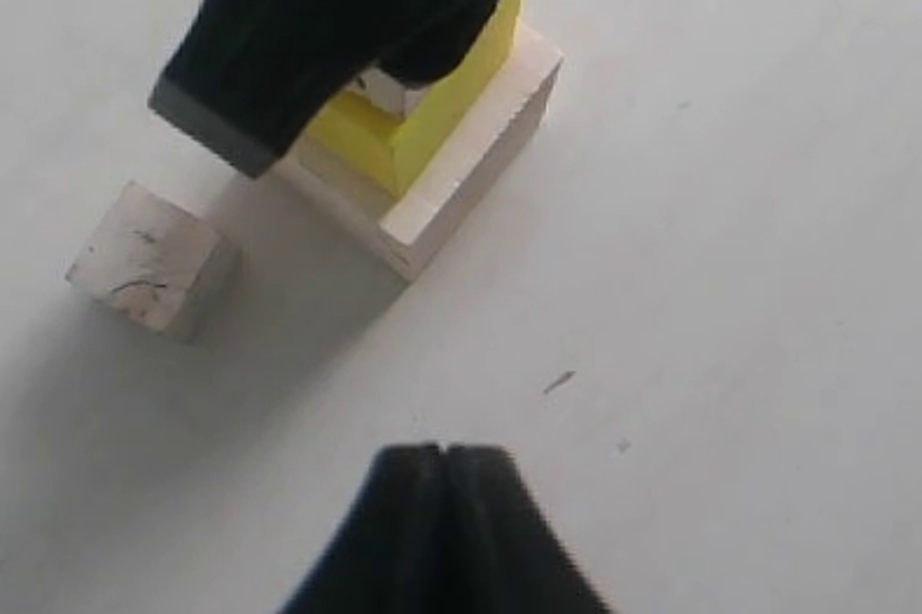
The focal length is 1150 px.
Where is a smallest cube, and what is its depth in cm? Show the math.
Position in the image: (152, 264)
Endpoints: (99, 228), (211, 300)
Apparent size = √((211 − 99)² + (300 − 228)²) = 133 px
Actual size ≈ 4.6 cm
Distance from the camera = focal length × actual size ÷ apparent size = 1150 × 4.6 ÷ 133 = 39.8 cm
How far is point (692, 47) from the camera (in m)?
0.443
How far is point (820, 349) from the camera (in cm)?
42.2
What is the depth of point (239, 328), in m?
0.420
